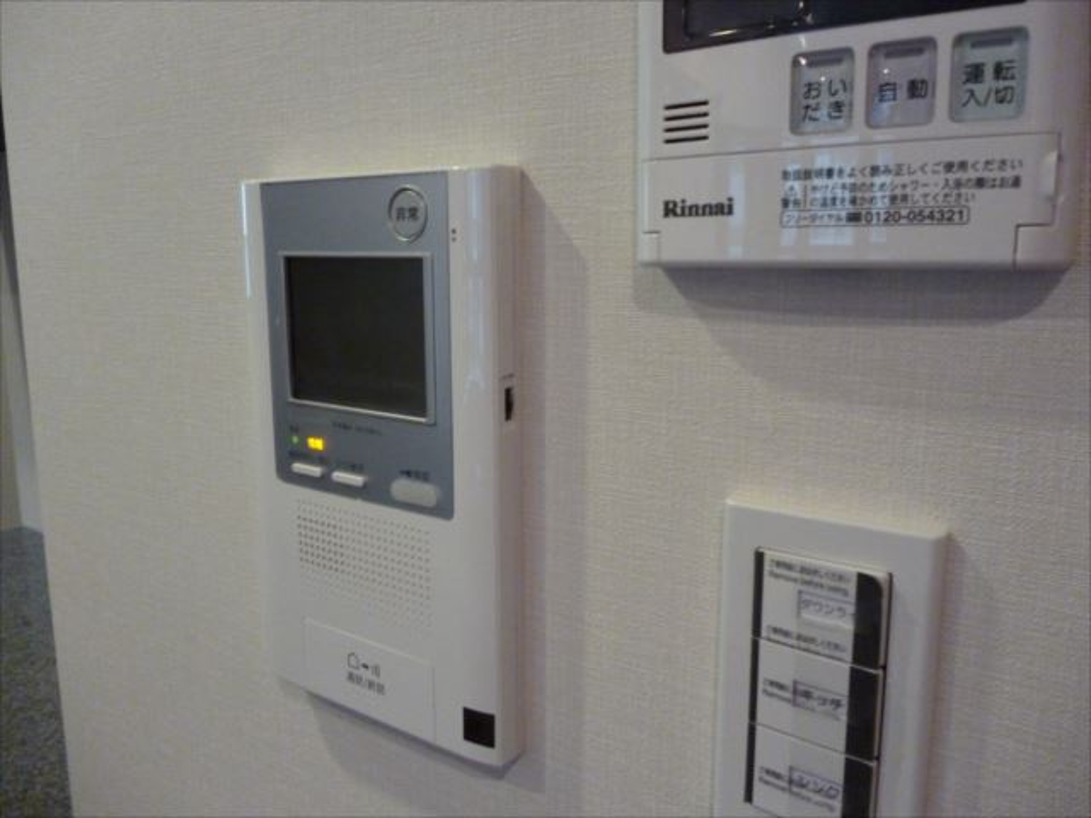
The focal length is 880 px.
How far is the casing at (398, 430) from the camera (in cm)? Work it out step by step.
Edge pixels: (413, 170), (413, 738)
Physical size ≈ 25.9 cm
Size in the image = 738 - 170 = 568 px
Depth = focal length * physical size / size in the image = 880 * 25.9 / 568 = 40.1 cm
